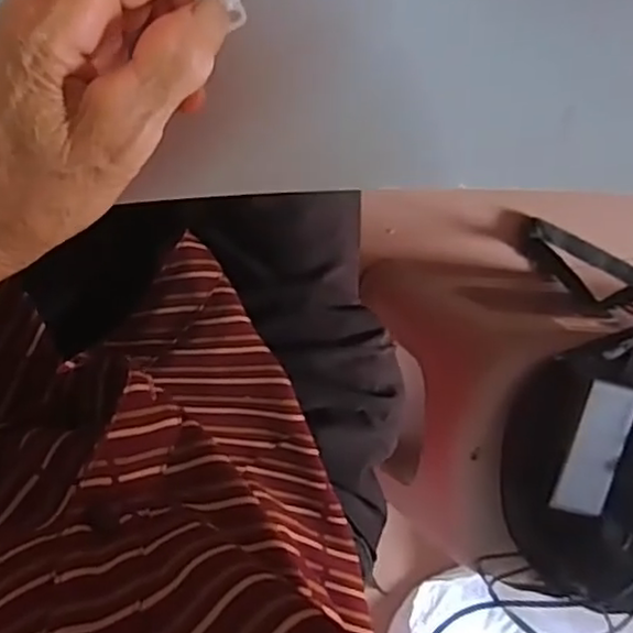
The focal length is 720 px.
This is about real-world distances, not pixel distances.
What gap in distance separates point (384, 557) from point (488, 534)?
1.244ft

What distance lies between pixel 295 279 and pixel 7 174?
0.249m

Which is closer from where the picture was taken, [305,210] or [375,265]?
[305,210]

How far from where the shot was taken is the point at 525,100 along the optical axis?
291 millimetres

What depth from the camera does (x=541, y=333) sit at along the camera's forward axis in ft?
2.676

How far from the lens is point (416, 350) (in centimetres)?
86.9

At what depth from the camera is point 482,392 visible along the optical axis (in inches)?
31.37

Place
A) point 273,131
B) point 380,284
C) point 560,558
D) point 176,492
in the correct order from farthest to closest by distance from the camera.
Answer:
point 380,284, point 560,558, point 176,492, point 273,131

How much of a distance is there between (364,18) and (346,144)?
49mm

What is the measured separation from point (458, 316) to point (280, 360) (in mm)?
496

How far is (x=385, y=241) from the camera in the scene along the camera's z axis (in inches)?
40.34

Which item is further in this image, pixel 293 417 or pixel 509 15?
pixel 293 417

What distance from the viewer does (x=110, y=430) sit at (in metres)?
0.304

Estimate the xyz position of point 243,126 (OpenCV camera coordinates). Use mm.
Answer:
(-29, -76, 279)

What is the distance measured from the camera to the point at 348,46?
0.911 ft

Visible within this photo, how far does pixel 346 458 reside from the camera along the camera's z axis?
0.430 m

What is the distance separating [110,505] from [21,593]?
6.1 centimetres

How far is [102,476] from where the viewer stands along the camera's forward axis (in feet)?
0.958

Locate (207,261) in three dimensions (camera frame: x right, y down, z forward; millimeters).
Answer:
(-65, -33, 414)

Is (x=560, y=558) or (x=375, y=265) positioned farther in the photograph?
(x=375, y=265)

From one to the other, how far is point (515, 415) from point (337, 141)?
53.7 centimetres

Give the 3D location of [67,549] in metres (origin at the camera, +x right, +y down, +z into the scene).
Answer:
(-0.089, 0.082, 0.254)

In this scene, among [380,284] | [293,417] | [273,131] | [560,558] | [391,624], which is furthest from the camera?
[391,624]
